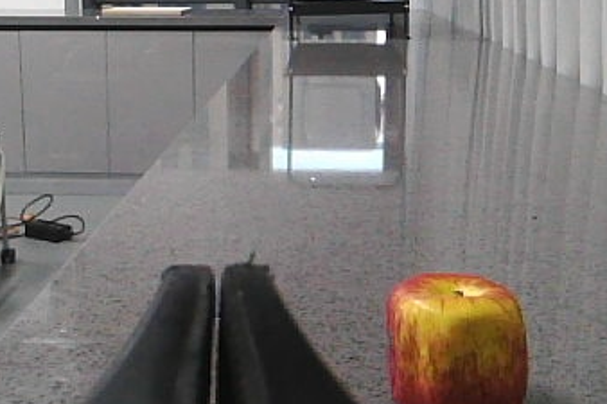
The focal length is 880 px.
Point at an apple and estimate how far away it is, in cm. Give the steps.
Position in the image: (458, 354)
Endpoints: (388, 354), (528, 354)
Apparent size = 528 - 388 = 140 px
Actual size ≈ 6.2 cm
Distance from the camera = focal length · actual size / apparent size = 880 · 6.2 / 140 = 39.0 cm
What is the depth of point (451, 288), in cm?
42.8
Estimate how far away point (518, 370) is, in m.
0.398
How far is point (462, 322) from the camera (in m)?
0.396
